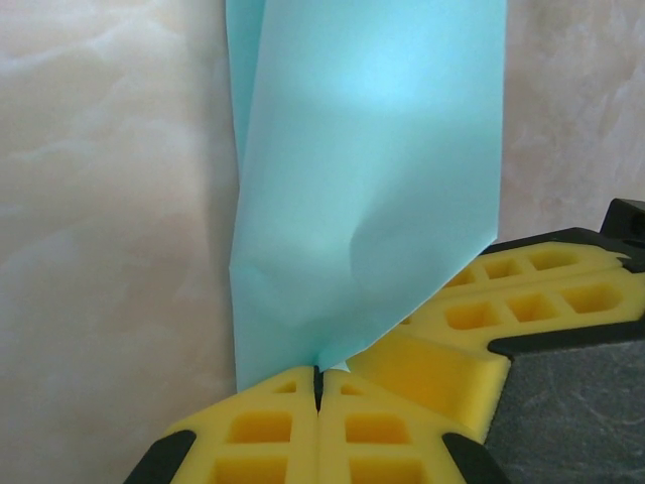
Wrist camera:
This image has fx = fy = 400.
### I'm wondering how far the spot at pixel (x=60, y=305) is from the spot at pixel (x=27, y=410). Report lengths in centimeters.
2.0 cm.

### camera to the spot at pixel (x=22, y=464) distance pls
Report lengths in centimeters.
7.1 cm.

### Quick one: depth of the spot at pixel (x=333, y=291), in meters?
0.082 m.

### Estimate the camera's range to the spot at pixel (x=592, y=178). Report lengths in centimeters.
18.3 cm.

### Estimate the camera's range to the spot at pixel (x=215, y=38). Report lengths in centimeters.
8.2 cm.

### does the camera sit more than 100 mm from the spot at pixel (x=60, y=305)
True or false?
False.

